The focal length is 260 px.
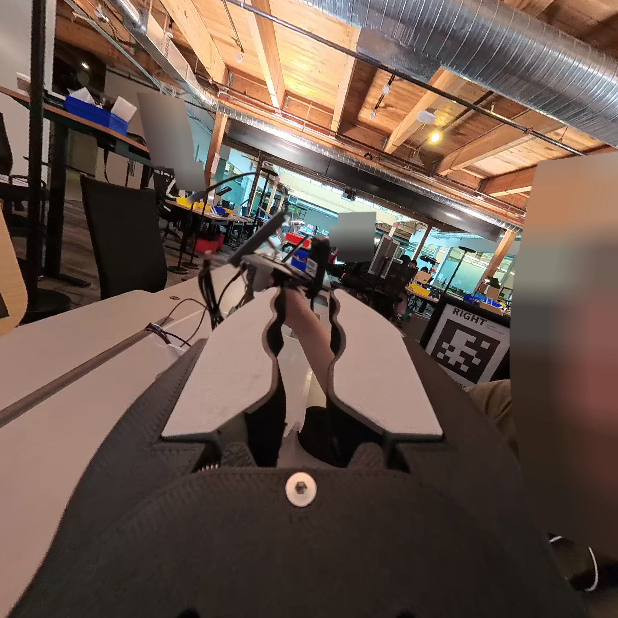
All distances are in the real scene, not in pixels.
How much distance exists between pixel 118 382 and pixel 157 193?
453.7cm

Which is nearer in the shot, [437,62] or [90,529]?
[90,529]

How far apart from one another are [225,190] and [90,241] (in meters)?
2.190

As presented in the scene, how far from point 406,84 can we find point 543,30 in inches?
98.26

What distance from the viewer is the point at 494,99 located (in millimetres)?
3342

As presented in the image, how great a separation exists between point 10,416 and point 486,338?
1010mm

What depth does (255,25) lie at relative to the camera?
3182 mm

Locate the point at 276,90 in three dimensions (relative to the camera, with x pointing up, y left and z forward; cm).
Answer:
(396.4, 58.2, 471.3)

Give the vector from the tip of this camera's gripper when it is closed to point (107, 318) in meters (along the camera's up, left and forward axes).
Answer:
(-0.032, 0.478, 0.471)

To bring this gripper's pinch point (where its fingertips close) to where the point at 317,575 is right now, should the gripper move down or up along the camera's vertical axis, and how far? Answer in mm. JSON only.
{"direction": "down", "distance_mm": 50}

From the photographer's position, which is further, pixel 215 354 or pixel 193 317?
pixel 193 317

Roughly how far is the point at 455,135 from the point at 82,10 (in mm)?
6252

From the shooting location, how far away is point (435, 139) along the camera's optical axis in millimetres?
4645

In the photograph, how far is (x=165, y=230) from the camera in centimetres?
459.5

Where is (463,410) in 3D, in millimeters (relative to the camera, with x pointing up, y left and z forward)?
(-27, -41, 69)

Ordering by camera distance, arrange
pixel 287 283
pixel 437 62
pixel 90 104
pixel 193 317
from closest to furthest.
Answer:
pixel 287 283, pixel 193 317, pixel 90 104, pixel 437 62

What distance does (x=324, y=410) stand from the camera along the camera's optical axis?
0.545m

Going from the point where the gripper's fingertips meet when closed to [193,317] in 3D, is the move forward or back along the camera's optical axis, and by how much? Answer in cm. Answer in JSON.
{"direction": "forward", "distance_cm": 62.7}

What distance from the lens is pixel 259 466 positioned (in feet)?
1.281

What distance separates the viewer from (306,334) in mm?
497

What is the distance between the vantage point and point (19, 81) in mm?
1680

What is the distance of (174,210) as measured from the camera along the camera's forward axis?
166.63 inches

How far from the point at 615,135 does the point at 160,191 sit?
5246mm

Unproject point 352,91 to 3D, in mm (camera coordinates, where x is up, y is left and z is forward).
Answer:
(3682, -732, 4384)

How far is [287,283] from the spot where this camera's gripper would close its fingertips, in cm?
33.2

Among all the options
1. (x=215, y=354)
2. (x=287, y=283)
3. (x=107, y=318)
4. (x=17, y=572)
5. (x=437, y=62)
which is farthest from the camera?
(x=437, y=62)
